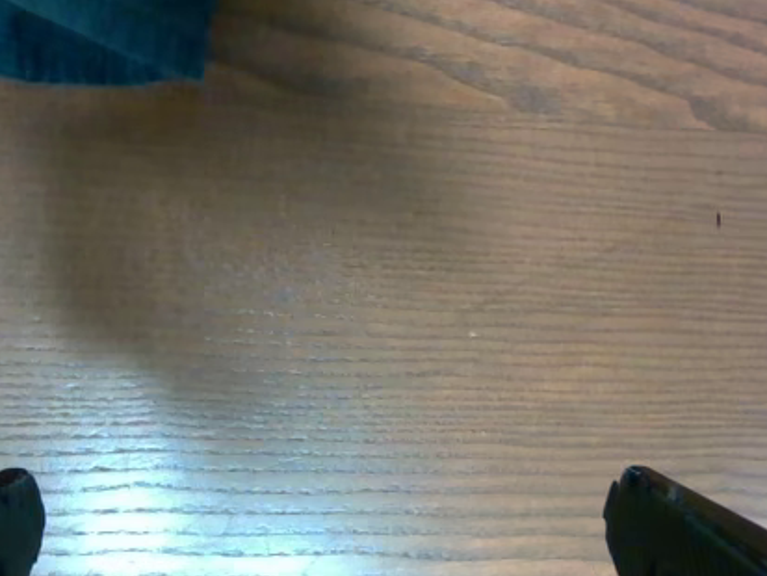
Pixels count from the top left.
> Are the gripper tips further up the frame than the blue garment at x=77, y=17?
No
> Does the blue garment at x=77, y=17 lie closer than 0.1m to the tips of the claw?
No
